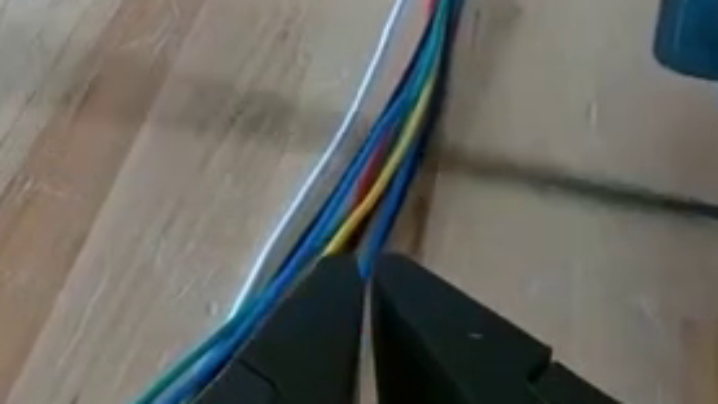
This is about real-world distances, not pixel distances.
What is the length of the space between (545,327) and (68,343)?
114 mm

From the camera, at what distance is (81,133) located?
242 millimetres

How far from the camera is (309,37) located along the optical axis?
275 millimetres

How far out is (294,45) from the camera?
0.271 meters

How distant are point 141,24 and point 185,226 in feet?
0.295

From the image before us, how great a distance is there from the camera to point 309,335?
0.080m

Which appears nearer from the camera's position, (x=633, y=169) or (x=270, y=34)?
(x=633, y=169)

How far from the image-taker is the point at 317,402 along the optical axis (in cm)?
6.7

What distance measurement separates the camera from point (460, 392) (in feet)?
0.232

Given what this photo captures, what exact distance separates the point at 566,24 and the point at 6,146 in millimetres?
183

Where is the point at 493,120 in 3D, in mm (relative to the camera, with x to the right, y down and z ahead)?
(39, -25, 253)

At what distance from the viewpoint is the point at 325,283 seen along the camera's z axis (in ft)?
0.312

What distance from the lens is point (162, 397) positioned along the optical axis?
18.9 cm

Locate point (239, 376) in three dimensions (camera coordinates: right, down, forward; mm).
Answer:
(-10, 15, 71)

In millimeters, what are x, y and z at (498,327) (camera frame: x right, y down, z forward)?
(13, 12, 84)

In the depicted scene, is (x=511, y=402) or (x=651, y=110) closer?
(x=511, y=402)

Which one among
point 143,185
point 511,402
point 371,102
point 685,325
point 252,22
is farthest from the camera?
point 252,22

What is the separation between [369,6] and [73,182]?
0.388 ft

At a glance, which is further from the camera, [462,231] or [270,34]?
[270,34]

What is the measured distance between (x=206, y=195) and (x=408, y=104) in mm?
65

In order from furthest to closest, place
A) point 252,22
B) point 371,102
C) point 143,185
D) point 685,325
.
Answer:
point 252,22 → point 371,102 → point 143,185 → point 685,325

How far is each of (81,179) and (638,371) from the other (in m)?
0.151

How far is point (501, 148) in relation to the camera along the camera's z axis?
9.67 inches
